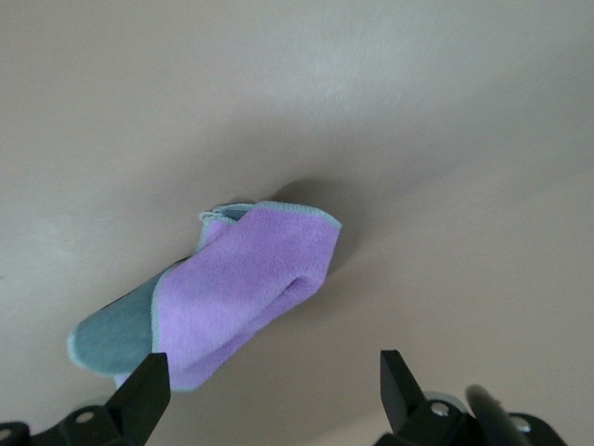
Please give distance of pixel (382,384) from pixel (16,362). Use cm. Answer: 32.8 centimetres
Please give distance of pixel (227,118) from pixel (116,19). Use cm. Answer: 9.4 centimetres
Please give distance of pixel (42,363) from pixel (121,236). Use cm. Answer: 14.4 centimetres
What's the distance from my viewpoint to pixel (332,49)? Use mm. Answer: 235 millimetres
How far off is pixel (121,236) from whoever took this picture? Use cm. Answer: 27.7 centimetres
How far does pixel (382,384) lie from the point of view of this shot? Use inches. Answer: 5.7 inches
